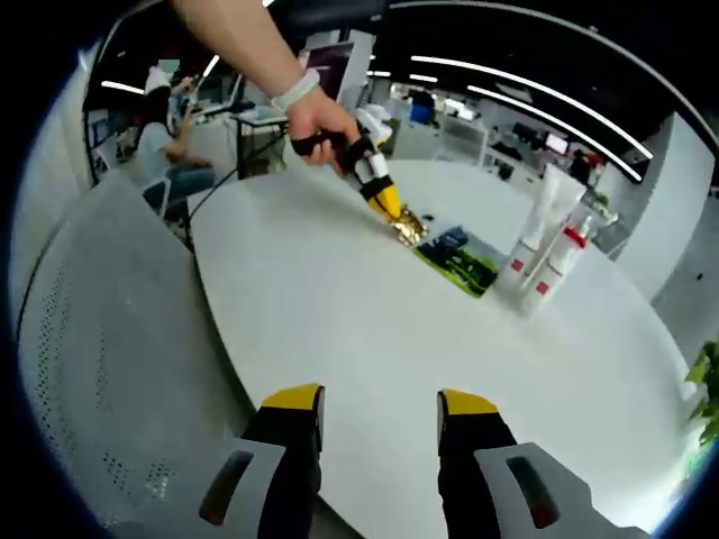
What's the z-distance of the green sachet at <458, 258> from the camera? Tell me briefly. Answer: Along the camera's viewing axis, the green sachet at <458, 258> is 13.0 inches out.
Looking at this photo, what's the depth of the table at <336, 326>? Tell me briefly. Answer: In camera coordinates, the table at <336, 326> has a depth of 8.5 inches.
Does the surface at <329, 199> lie beyond 9 inches of the camera? Answer: yes
Estimate the camera's range to the gold sachet at <407, 229>. Tell me briefly. Answer: From the lens, the gold sachet at <407, 229> is about 13.4 inches away.
